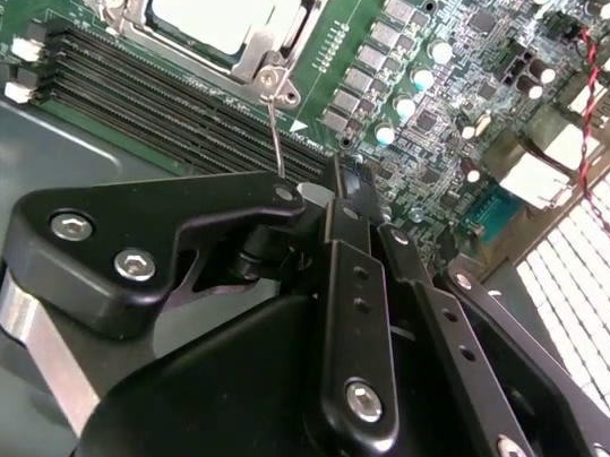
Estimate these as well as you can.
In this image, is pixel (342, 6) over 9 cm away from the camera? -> Yep.
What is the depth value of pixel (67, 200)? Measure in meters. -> Pixel (67, 200) lies at roughly 0.078 m from the camera.
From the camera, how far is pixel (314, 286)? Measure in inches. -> From the viewpoint of this photo, pixel (314, 286) is 3.8 in away.
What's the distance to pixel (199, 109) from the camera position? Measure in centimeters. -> Along the camera's viewing axis, pixel (199, 109) is 20.3 cm out.
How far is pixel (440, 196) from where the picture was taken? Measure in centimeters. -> In camera coordinates, pixel (440, 196) has a depth of 21.8 cm.
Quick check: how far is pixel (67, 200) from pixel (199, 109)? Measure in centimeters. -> The distance from pixel (67, 200) to pixel (199, 109) is 13.4 cm.
